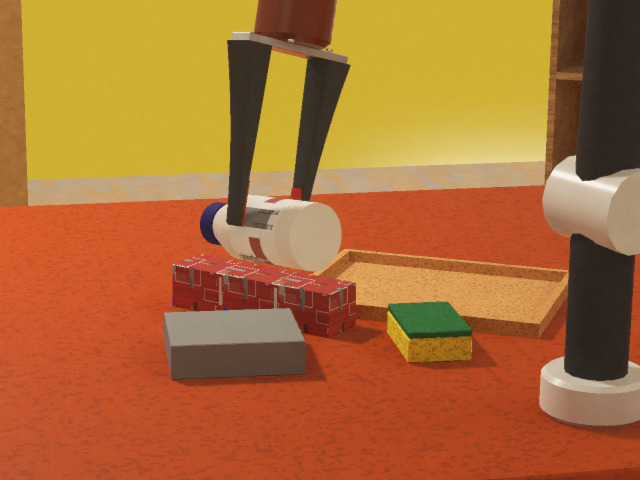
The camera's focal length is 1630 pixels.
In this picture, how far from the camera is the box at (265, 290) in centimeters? ~154 centimetres.
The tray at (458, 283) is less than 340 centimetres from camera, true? Yes.
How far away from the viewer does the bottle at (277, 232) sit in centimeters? ~106 centimetres.
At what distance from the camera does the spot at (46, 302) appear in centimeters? ~161 centimetres.
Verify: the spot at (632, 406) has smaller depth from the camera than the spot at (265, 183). Yes.
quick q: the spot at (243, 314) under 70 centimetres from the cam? No.
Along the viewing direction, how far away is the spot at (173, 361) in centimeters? ~139 centimetres.
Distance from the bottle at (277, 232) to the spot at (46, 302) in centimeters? ~61 centimetres.
